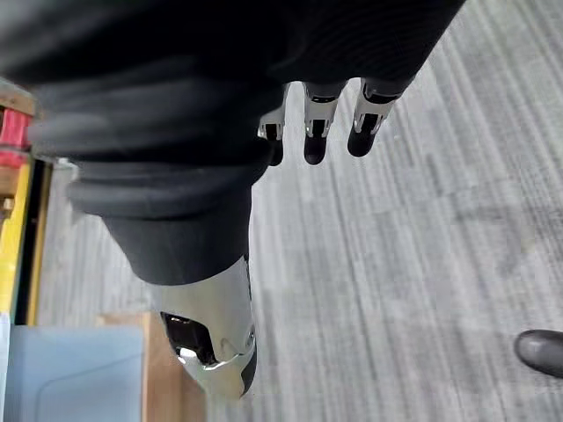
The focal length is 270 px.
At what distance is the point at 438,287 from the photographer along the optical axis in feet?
1.69

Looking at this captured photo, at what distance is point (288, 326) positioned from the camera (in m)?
0.70

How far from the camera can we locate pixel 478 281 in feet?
1.57

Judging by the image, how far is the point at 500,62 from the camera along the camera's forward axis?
1.713 feet

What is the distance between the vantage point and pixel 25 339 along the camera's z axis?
59.0 cm

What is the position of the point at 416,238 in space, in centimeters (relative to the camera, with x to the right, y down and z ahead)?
(29.7, 3.9, 55.8)

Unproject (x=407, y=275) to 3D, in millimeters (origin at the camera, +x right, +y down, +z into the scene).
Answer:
(277, 115, 554)

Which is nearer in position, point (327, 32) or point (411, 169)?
point (327, 32)

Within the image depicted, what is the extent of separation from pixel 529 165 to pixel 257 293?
2.191 feet

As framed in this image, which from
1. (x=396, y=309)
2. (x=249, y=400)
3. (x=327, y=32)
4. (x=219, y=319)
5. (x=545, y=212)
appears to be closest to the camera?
(x=327, y=32)

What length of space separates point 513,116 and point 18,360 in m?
1.10

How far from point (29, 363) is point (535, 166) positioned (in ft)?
3.48

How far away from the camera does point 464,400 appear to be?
0.46 m

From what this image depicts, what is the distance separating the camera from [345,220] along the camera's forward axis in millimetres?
664

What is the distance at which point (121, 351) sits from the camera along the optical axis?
0.74m

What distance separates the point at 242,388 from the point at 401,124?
0.66m

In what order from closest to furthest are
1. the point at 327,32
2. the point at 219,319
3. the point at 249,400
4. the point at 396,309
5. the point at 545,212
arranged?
1. the point at 327,32
2. the point at 219,319
3. the point at 545,212
4. the point at 396,309
5. the point at 249,400

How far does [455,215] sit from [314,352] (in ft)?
1.42

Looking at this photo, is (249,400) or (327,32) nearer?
(327,32)

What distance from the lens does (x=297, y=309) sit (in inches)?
27.30

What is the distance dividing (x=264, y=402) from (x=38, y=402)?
0.50m

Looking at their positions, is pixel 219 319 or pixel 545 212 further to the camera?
pixel 545 212

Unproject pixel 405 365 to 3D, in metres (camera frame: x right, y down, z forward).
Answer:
(0.258, 0.287, 0.525)
